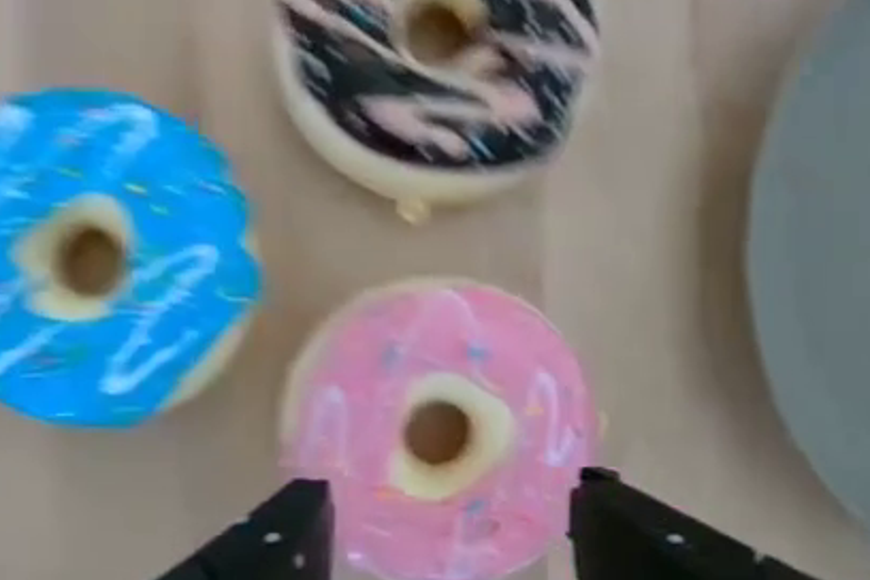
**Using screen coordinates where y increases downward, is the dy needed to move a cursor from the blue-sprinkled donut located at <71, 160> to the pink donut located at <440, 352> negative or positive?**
positive

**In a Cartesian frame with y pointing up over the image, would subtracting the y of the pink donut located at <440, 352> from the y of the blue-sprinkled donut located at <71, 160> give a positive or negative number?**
positive

